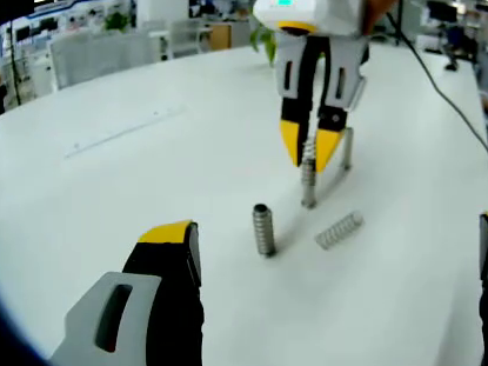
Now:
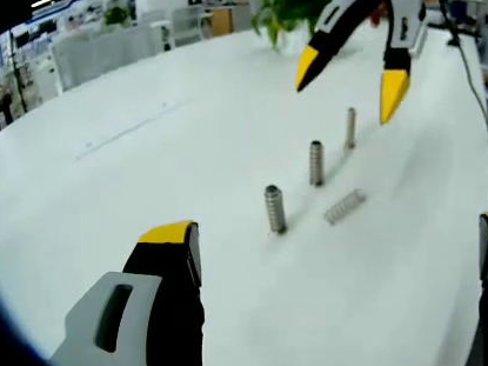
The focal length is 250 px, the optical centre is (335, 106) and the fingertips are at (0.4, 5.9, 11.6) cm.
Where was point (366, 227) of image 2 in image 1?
[362, 252]
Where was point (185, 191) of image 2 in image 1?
[174, 197]
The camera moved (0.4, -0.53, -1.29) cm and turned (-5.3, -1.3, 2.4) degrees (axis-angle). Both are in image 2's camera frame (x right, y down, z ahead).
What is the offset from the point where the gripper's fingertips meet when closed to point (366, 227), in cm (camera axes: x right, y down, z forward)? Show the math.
Same point in image 1: (362, 252)
Lens distortion: too large to triangulate
Estimated depth ≈ 22.7 cm
Right of the camera ≈ 3.1 cm
Down from the camera ≈ 12.1 cm
From the fingertips = (right, down, depth) - fingertips = (3.1, 12.1, 22.7) - (0.4, 5.9, 11.6) = (2.7, 6.2, 11.1) cm
Would the fingertips close on that exact spot? no
